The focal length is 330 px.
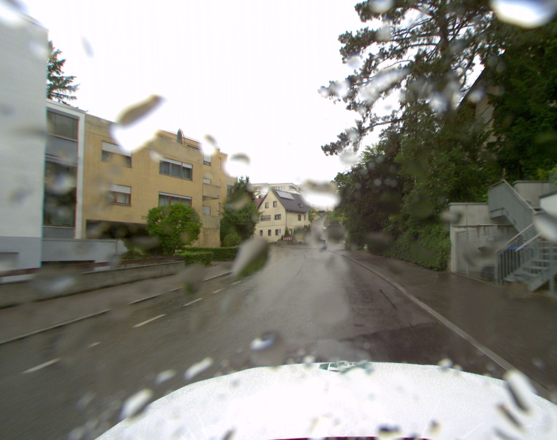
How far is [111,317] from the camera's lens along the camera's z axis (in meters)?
7.61

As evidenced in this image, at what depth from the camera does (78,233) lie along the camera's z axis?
76.7ft

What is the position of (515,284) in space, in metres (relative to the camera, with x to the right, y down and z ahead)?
(6.74, 1.80, 8.07)

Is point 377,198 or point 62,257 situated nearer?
point 62,257

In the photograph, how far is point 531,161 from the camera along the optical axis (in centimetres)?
1285

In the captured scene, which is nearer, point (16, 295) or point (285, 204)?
point (16, 295)

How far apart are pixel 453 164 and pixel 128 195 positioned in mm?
22070

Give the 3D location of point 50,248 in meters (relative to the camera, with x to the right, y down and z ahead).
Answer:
(-10.82, 1.45, 18.38)

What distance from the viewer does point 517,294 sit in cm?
703

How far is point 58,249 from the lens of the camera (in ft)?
61.1

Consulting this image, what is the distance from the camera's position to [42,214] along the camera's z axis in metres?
15.0

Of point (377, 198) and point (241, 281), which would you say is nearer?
point (241, 281)

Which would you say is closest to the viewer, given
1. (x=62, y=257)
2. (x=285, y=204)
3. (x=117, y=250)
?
(x=62, y=257)

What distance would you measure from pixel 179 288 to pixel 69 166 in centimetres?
1684

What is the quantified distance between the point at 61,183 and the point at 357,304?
73.1ft

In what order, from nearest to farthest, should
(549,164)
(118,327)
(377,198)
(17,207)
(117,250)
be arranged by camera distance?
1. (118,327)
2. (549,164)
3. (17,207)
4. (117,250)
5. (377,198)

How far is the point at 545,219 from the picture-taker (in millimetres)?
9903

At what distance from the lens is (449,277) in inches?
479

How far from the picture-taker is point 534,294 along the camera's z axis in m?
6.93

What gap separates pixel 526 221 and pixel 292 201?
210 ft

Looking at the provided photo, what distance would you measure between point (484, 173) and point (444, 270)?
4864 millimetres

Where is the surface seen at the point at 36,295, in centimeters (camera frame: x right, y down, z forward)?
(-560, 183, 897)

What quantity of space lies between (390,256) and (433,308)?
17.3 meters
